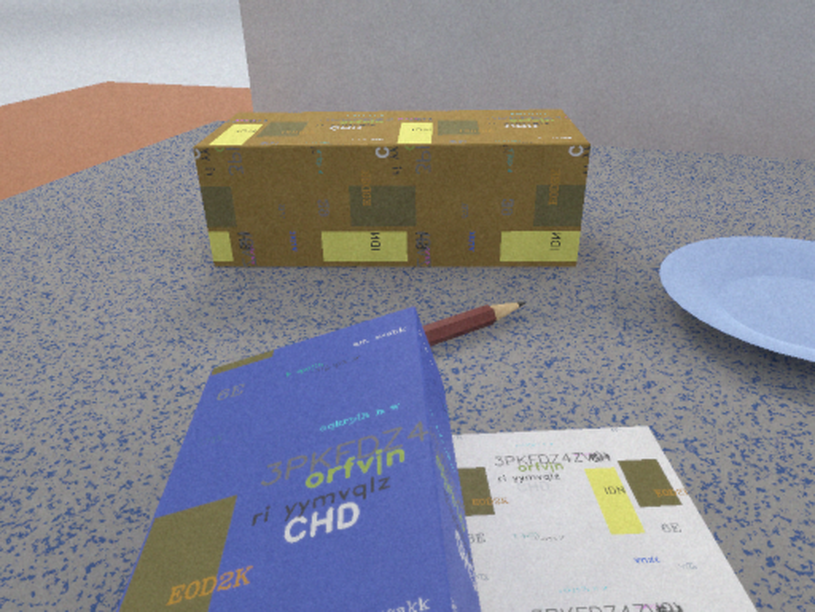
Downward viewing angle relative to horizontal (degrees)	29 degrees
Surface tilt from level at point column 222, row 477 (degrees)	17 degrees
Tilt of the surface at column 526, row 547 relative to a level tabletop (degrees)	0 degrees
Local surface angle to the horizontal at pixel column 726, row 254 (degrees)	17 degrees
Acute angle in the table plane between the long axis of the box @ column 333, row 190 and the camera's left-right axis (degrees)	2 degrees
